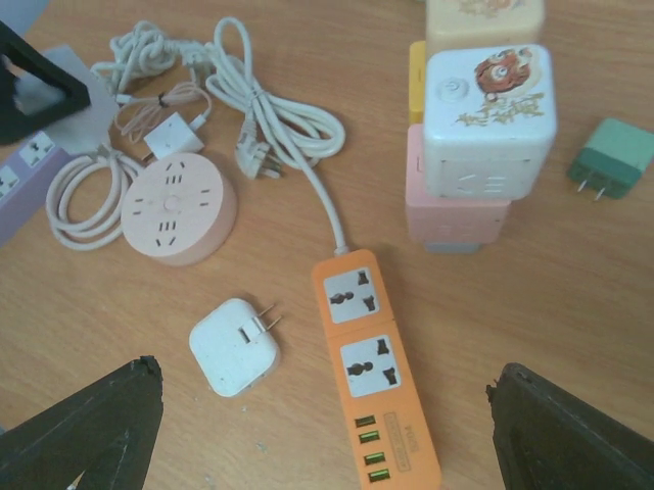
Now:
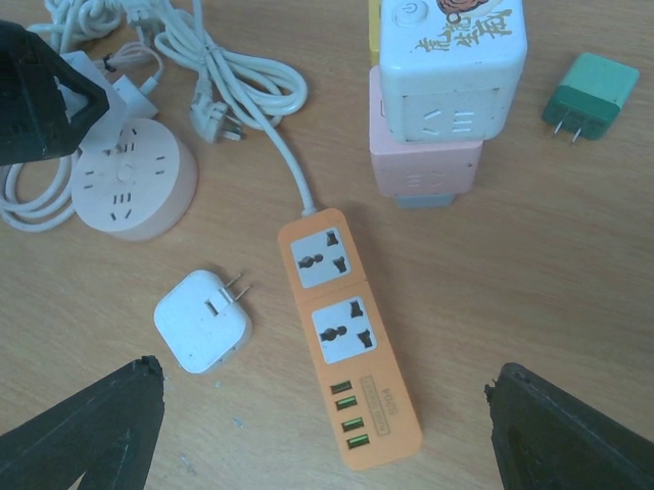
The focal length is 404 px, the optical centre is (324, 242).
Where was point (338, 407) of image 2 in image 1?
[361, 441]
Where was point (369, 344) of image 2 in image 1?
[393, 381]
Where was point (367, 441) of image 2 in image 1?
[387, 476]
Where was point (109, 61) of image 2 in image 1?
[164, 98]
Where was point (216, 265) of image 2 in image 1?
[250, 295]
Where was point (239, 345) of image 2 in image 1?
[268, 373]
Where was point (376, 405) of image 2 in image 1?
[398, 441]
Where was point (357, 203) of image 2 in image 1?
[386, 245]
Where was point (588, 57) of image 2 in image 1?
[612, 123]
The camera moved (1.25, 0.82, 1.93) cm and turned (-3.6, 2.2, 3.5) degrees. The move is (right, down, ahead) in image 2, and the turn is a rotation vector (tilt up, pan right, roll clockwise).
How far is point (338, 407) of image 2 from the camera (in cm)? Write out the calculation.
In image 1: (361, 441)
Lens distortion: small
With the camera's turn undone = (361, 441) rotated by (3.6, -2.2, -3.5) degrees = (356, 408)
Shift in x = 356 - 338 = 18 px
Pixels from centre = 356 - 324 = 32 px
Depth = (focal length * move right - pixels from centre * move ahead) / shift = (404 * 1.25 - 32 * 1.93) / 18 = (505 - 61.76) / 18 = 443.24 / 18 = 24.6 cm
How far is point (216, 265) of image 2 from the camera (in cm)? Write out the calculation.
In image 1: (250, 295)
Lens distortion: small
With the camera's turn undone = (250, 295) rotated by (3.6, -2.2, -3.5) degrees = (237, 275)
Shift in x = 237 - 216 = 21 px
Pixels from centre = 237 - 324 = -87 px
Depth = (focal length * move right - pixels from centre * move ahead) / shift = (404 * 1.25 - (-87) * 1.93) / 21 = (505 - (-167.91)) / 21 = 672.91 / 21 = 32.0 cm
